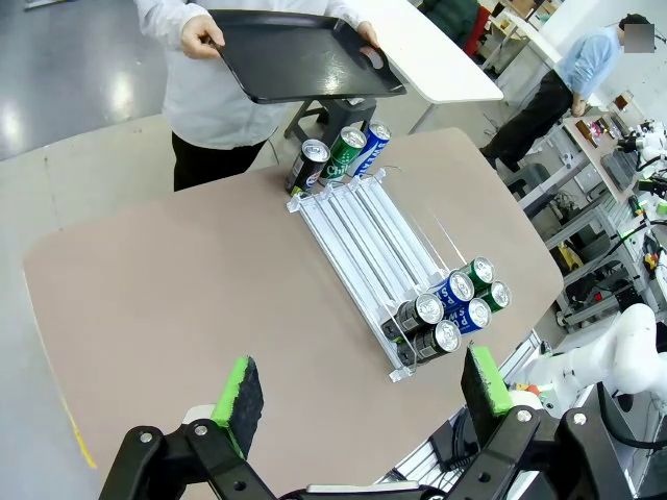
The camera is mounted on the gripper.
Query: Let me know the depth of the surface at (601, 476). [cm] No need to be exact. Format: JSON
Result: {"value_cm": 6}
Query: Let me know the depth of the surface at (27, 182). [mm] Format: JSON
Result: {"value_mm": 1263}
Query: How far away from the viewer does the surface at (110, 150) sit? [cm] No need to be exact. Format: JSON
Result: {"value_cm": 151}
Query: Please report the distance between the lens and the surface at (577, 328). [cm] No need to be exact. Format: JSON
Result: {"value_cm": 227}
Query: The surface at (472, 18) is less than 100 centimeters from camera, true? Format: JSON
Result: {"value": false}
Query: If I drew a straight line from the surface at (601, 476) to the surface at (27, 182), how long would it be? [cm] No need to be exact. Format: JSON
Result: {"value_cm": 190}
